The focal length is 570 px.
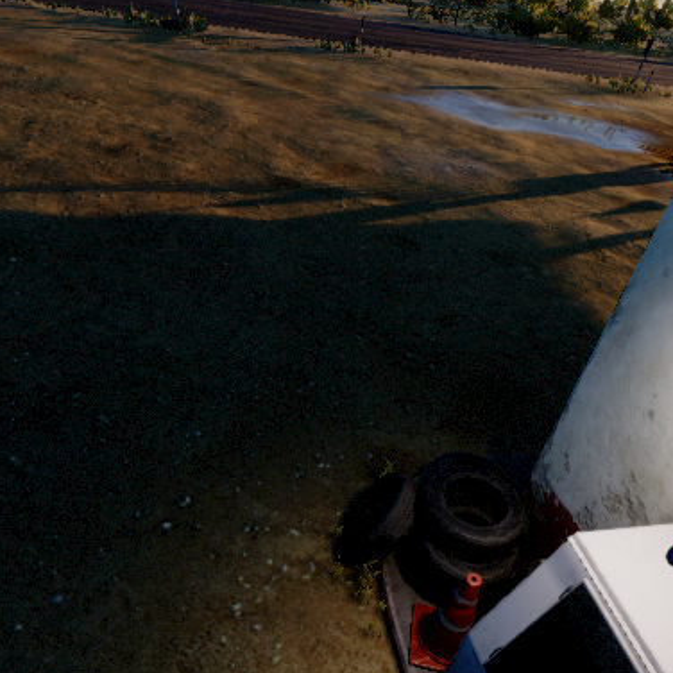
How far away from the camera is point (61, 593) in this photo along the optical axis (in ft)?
12.2

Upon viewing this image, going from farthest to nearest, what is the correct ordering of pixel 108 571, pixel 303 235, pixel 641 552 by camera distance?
pixel 303 235, pixel 108 571, pixel 641 552

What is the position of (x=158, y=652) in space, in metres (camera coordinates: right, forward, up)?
(-1.10, 3.39, -1.97)

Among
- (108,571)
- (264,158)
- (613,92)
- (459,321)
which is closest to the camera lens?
(108,571)

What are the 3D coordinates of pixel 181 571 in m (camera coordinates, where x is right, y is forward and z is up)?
(-1.09, 3.90, -1.66)

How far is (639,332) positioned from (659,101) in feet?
83.0

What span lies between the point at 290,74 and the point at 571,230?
1113cm

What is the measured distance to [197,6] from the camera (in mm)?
25840

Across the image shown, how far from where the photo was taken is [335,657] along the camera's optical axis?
136 inches

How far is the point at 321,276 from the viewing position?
7966mm

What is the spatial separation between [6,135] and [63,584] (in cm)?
968

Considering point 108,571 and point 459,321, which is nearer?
point 108,571

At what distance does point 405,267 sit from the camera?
848 centimetres

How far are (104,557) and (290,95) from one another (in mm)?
14398

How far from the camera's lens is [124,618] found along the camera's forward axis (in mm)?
3585

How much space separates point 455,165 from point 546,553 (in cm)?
1052

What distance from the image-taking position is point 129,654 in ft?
11.1

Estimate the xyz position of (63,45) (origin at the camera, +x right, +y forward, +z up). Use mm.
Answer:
(-7547, 16865, 7965)

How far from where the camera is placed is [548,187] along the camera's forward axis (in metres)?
12.6

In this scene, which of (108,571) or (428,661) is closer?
(428,661)

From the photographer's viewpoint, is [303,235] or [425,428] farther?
[303,235]

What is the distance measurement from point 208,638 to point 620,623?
2477mm

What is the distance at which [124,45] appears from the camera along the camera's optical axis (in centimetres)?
1798
